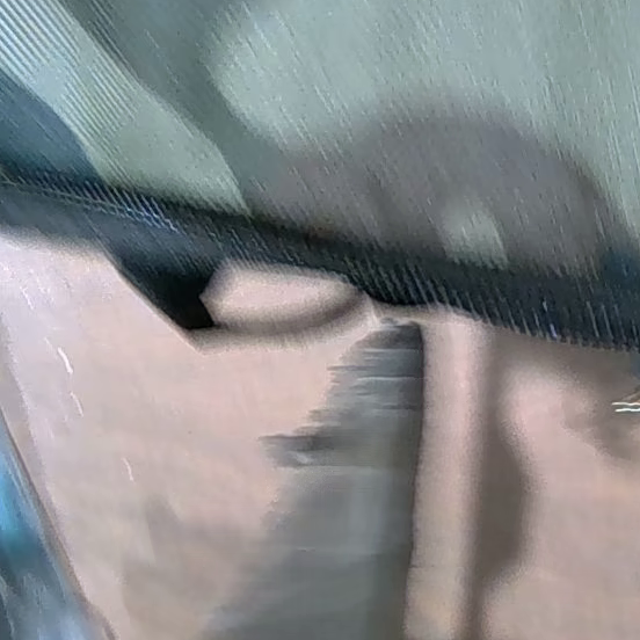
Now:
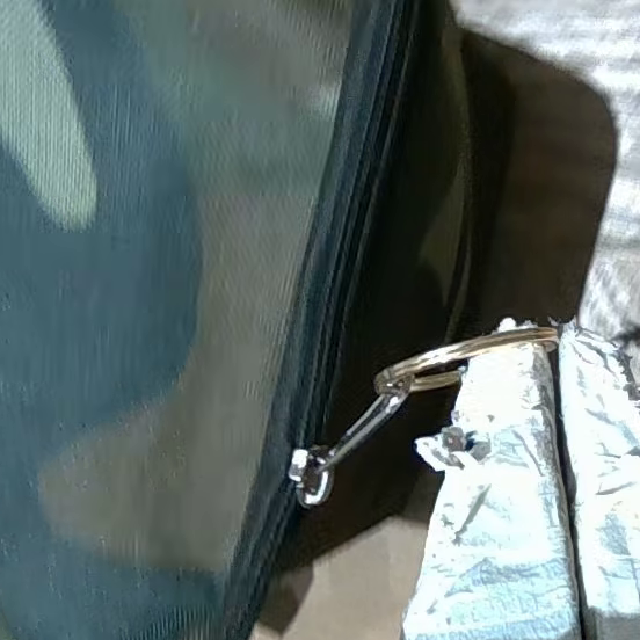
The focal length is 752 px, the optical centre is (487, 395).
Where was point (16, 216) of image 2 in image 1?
out of view
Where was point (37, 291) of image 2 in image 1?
out of view
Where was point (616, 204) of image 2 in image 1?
out of view
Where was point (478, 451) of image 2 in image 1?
on the gripper
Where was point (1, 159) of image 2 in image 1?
out of view
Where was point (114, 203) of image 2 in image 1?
out of view
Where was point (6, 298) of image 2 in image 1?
out of view
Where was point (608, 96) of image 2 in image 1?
out of view
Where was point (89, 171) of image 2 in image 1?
out of view
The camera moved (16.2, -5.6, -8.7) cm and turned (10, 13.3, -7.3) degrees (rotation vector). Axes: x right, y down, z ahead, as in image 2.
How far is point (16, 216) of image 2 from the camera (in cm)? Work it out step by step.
Same point in image 1: out of view, so can't triangulate
Estimated depth ≈ 14.9 cm
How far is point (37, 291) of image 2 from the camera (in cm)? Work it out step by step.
Same point in image 1: out of view, so can't triangulate
Estimated depth ≈ 15.2 cm
